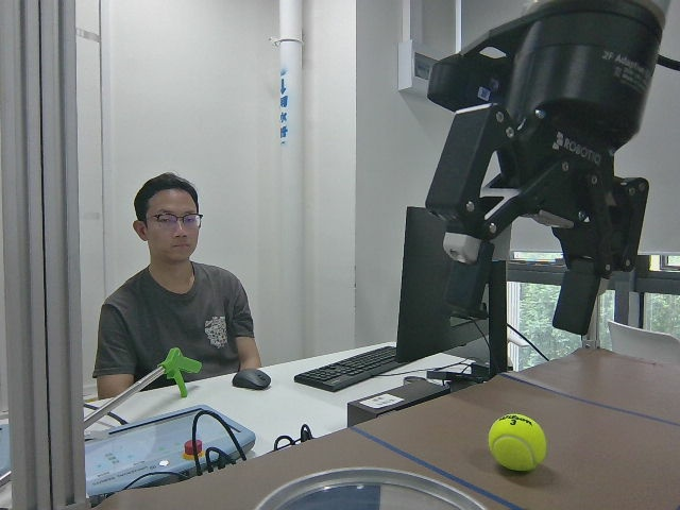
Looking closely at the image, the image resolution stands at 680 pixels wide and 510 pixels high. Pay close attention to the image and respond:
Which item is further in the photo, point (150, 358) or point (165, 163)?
point (165, 163)

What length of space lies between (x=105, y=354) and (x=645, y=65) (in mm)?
1408

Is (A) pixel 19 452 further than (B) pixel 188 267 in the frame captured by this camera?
No

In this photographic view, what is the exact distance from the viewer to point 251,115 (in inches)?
105.95

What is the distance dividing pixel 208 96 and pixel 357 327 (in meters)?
1.41

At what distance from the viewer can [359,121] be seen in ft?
7.86

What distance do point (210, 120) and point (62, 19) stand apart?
217.9cm

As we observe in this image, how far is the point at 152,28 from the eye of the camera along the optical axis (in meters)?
2.37

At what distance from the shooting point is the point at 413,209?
0.99 metres

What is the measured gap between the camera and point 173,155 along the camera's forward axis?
2.45 m

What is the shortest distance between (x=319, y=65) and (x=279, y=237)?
909 mm

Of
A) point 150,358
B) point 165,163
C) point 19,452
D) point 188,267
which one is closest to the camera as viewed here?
point 19,452

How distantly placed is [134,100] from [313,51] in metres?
0.93

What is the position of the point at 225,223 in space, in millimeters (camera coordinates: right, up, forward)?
(-608, 178, 2625)

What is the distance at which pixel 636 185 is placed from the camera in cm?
29.4

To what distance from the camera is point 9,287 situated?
0.45 metres

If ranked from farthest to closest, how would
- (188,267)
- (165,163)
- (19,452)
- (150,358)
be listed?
(165,163) → (188,267) → (150,358) → (19,452)

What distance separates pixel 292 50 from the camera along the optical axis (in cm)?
251.6

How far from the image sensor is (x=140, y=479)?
0.73 meters

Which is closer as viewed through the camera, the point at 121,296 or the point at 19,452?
the point at 19,452

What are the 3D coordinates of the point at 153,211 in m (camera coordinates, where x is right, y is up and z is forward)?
(-0.528, 0.128, 1.398)

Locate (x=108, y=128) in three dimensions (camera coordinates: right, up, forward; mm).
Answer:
(-1064, 595, 2269)

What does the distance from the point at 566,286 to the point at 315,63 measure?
8.152ft
